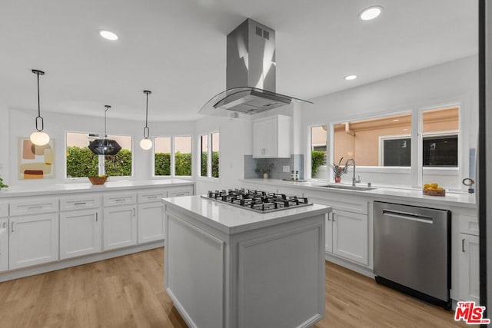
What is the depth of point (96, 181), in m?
3.453
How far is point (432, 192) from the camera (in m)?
2.449
